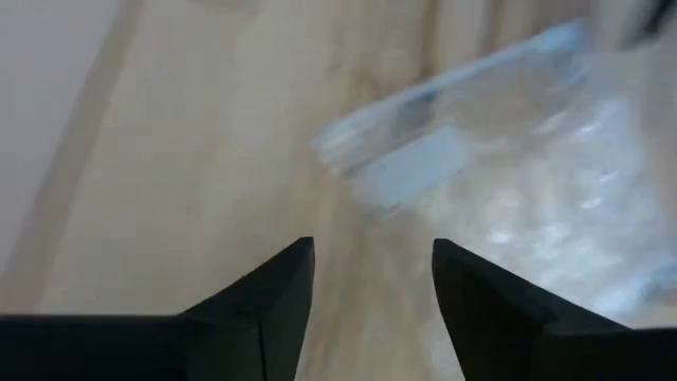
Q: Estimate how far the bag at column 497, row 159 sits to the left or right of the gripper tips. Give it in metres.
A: Looks like 0.064 metres to the right.
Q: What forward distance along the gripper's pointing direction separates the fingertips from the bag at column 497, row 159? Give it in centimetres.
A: That'd be 6.2 centimetres.
